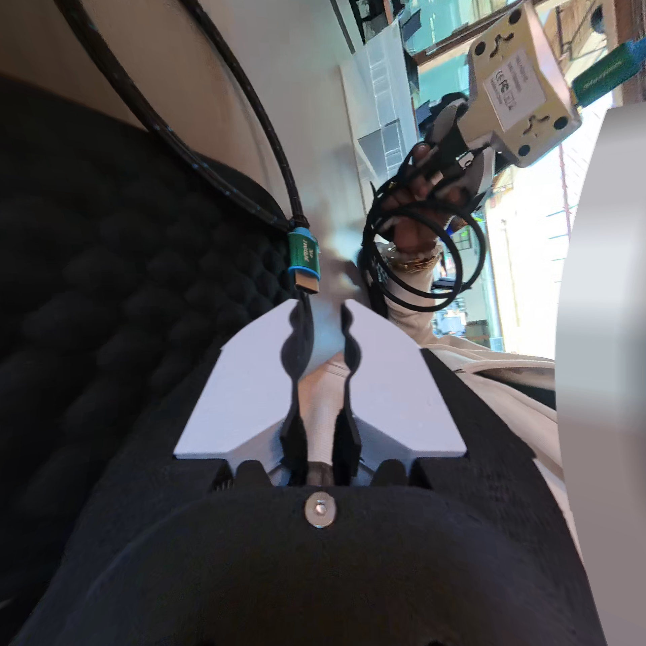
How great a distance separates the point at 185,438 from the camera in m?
0.066

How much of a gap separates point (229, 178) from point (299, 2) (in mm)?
362

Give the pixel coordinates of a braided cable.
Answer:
[203,172]

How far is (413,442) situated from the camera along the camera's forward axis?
0.065 metres

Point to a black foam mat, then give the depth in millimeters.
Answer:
(105,279), 77 millimeters

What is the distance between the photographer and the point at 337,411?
0.235 meters

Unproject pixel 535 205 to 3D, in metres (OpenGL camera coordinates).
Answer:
(3.789, 2.094, -4.825)

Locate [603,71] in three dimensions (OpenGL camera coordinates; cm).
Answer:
(17.1, 15.3, -16.5)

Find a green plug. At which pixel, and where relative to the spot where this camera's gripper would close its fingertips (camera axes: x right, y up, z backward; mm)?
(608, 75), offset (173, 140, -21)

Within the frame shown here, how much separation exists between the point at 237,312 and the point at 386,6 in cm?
264.1

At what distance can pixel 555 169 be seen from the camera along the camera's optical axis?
457.6 centimetres

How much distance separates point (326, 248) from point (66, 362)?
248 mm

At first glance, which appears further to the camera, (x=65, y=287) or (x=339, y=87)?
(x=339, y=87)

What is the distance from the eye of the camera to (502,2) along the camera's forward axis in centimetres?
402.3

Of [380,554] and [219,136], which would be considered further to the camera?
[219,136]

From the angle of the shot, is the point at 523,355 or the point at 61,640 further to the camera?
the point at 523,355

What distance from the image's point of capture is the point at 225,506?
50 mm

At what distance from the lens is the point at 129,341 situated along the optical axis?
0.080 metres

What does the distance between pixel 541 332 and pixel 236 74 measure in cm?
610.0

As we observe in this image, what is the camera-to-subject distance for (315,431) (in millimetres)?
221
